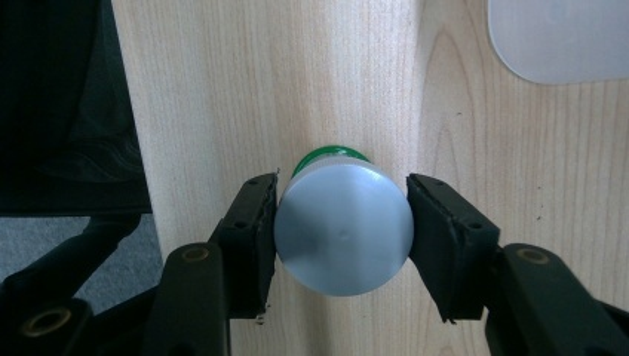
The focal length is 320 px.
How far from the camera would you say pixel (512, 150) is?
13.7 centimetres

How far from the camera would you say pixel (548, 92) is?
13.2 centimetres

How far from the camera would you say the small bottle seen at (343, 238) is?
8.8 centimetres

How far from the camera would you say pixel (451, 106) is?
13.4 centimetres

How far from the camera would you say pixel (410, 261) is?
14.8 centimetres

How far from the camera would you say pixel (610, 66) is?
12.8 centimetres

